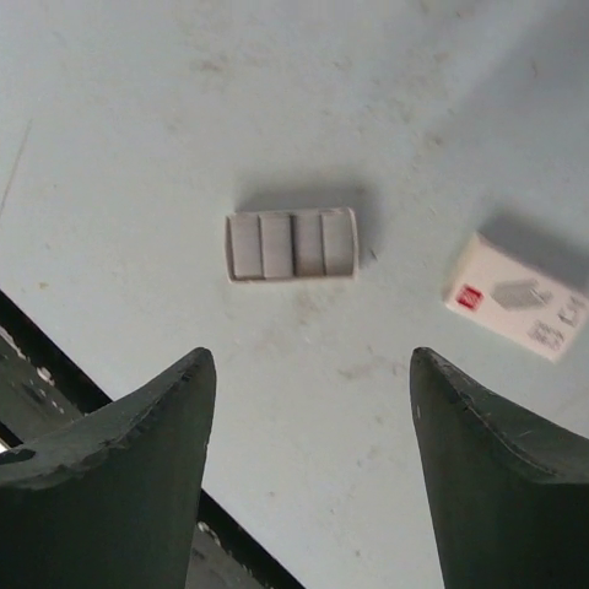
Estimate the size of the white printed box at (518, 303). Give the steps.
Physical size ~ 5.6 cm
Edge pixels: (455, 267), (575, 336)
Size in pixels = sqrt((575 - 455)**2 + (336 - 267)**2) = 138 px
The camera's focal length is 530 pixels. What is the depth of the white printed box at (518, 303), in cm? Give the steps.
Depth = focal length * physical size / size in pixels = 530 * 5.6 / 138 = 21.5 cm
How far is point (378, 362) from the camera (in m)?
0.245
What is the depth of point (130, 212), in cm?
24.1
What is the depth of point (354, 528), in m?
0.266
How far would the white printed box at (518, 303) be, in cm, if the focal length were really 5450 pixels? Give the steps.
Depth = focal length * physical size / size in pixels = 5450 * 5.6 / 138 = 221.2 cm
